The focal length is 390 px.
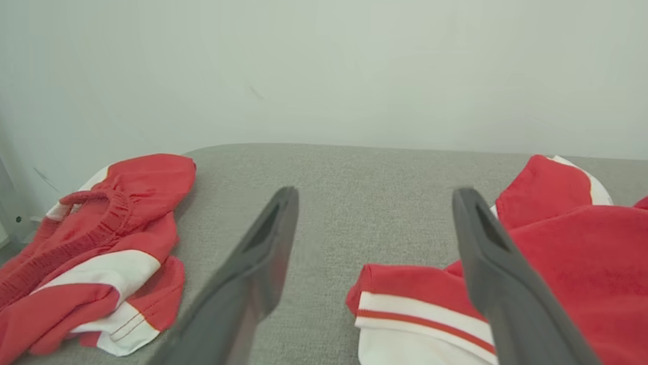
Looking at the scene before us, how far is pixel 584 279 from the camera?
0.198 m

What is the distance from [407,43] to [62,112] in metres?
0.602

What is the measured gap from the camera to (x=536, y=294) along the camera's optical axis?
2.59 inches

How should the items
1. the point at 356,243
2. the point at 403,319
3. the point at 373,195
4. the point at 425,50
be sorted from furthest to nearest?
the point at 425,50 → the point at 373,195 → the point at 356,243 → the point at 403,319

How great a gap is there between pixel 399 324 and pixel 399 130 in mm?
470

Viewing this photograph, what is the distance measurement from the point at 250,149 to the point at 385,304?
33.8 centimetres

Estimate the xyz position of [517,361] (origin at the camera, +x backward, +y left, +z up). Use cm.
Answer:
(-6.2, -3.3, -3.0)

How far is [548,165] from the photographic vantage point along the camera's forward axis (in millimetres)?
288

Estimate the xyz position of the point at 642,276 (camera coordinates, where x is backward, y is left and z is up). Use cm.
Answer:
(-19.5, -18.0, -5.3)

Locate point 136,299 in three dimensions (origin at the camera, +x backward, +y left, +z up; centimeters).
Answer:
(-24.9, 11.4, -7.2)

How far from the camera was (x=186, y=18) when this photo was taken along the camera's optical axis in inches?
23.91

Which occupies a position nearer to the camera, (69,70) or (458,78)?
(458,78)

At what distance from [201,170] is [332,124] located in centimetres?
25.9

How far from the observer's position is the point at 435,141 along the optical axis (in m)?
0.615

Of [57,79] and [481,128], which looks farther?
[57,79]

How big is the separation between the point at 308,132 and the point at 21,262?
43.6 centimetres

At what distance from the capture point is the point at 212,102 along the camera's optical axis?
0.660 meters

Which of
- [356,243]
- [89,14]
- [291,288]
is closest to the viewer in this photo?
[291,288]

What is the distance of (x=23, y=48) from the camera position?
68.0 cm

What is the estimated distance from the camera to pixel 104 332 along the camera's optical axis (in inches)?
9.56

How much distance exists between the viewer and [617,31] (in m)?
0.497

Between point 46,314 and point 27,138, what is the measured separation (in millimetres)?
664

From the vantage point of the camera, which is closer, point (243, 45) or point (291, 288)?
point (291, 288)
